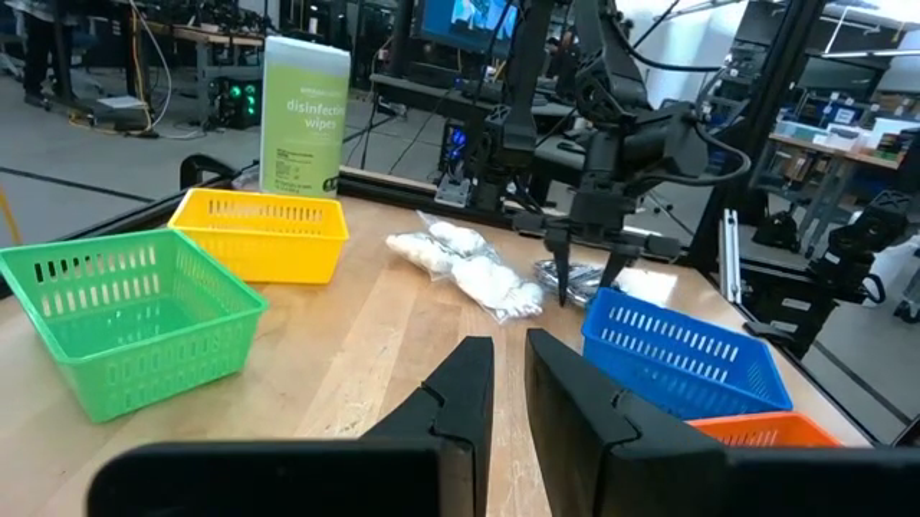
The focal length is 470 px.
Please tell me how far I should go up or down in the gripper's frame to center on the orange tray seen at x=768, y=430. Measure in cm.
Move 16 cm down.
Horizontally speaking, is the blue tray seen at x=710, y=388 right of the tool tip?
Yes.
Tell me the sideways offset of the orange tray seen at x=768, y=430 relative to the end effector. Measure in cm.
Probably 20 cm right.
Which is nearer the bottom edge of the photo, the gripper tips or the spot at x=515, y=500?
The spot at x=515, y=500 is closer to the bottom edge than the gripper tips.
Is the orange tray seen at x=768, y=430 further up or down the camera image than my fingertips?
In the camera image, the orange tray seen at x=768, y=430 appears further down.
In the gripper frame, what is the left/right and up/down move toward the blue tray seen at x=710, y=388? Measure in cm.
It's 17 cm right and 15 cm down.
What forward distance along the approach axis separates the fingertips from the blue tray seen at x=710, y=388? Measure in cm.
I'd say 19 cm.
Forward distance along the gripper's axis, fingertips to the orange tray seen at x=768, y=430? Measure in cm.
16 cm or so.
